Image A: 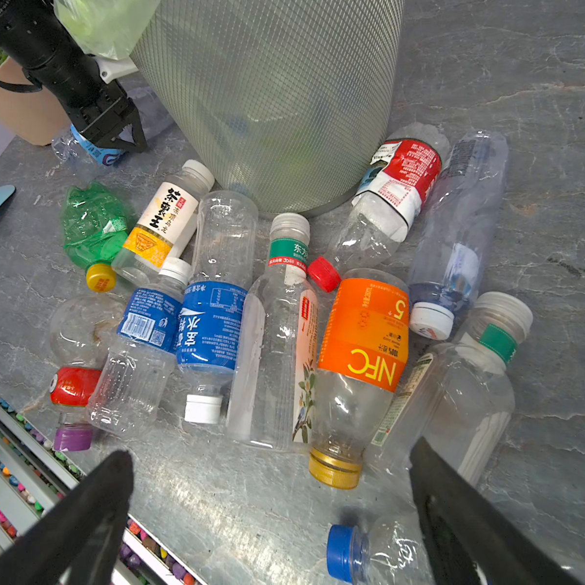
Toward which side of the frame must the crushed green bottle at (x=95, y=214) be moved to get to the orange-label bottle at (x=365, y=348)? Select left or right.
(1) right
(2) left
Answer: 1
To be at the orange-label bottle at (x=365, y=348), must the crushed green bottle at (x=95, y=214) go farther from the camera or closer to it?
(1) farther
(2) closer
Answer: 2
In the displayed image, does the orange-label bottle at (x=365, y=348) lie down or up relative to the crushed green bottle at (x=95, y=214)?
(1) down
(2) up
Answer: 1
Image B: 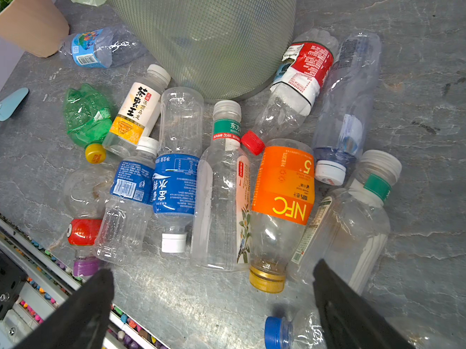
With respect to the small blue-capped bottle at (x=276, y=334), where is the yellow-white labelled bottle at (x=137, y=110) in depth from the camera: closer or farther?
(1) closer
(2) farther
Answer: 2
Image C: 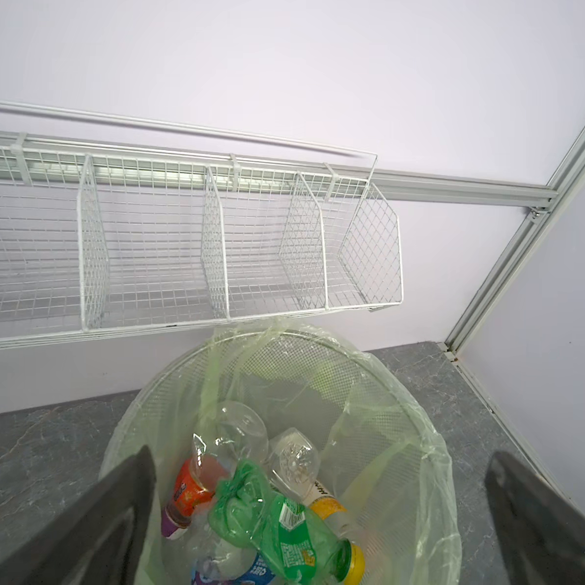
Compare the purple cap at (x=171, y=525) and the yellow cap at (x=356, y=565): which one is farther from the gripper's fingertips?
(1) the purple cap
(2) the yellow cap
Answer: 1
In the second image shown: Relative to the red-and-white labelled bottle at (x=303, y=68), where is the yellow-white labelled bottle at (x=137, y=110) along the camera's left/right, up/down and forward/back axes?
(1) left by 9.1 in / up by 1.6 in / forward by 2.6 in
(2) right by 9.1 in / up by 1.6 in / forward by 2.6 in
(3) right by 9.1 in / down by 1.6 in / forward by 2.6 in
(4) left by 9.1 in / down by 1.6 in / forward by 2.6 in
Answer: 4
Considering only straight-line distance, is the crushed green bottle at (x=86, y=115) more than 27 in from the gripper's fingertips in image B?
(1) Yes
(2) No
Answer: 2
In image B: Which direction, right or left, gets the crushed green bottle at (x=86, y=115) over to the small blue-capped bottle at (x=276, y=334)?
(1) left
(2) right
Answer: 2
